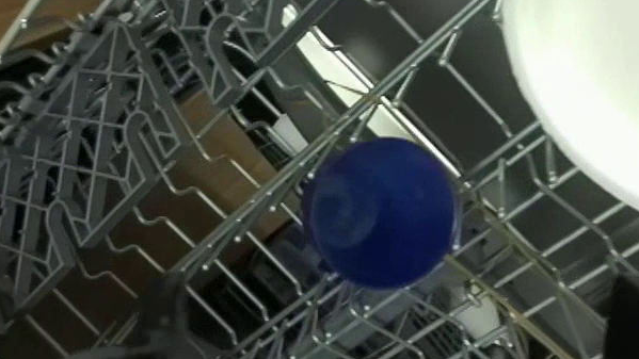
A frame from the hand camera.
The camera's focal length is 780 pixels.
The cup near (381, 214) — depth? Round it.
0.41 m.
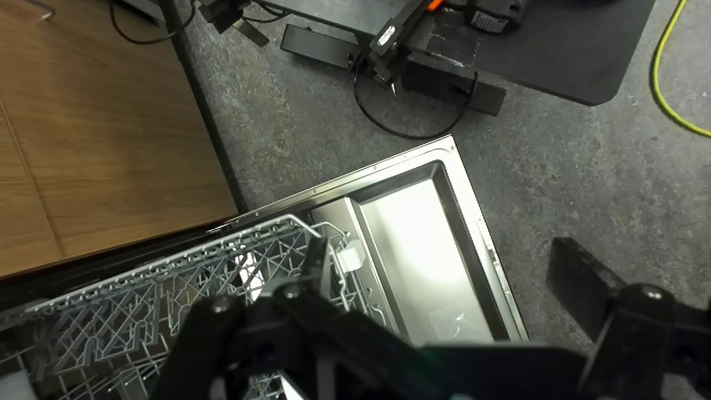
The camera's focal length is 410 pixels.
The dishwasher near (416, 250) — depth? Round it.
0.99 m.
